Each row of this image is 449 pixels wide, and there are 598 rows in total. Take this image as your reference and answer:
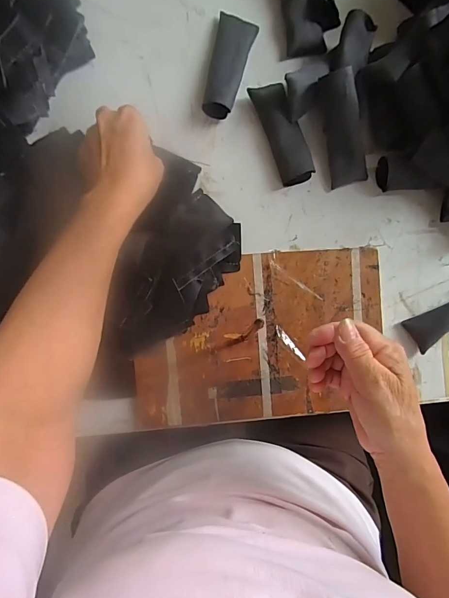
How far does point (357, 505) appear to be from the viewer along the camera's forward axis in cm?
37.7

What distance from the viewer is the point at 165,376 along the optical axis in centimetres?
39.0

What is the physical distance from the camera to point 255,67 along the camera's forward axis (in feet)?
1.429

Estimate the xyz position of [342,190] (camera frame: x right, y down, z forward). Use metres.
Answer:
(0.137, -0.117, 0.422)

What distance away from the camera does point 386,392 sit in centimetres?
24.6

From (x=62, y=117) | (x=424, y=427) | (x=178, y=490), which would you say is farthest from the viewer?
(x=62, y=117)

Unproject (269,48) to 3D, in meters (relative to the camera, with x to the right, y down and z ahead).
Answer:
(0.053, -0.267, 0.436)

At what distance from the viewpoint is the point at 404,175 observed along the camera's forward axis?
0.391 metres

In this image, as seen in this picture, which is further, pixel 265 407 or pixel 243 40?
pixel 243 40

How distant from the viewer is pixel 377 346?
269mm

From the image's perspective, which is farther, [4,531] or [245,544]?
[245,544]

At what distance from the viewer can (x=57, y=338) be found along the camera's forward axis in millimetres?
266

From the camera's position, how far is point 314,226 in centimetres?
41.9

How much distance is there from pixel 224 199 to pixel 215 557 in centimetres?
34.0

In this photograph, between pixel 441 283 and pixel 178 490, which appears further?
pixel 441 283

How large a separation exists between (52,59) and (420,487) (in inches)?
20.38

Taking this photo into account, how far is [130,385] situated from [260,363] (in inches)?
5.46

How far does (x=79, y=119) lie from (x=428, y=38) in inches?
14.11

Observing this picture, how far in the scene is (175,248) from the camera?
0.383 m

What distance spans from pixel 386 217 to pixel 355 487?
31.7cm

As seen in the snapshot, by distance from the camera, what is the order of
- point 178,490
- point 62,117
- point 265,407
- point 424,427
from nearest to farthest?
point 424,427 → point 178,490 → point 265,407 → point 62,117

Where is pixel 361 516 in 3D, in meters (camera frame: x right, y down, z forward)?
(0.156, 0.247, 0.370)

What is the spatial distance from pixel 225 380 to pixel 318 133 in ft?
0.945
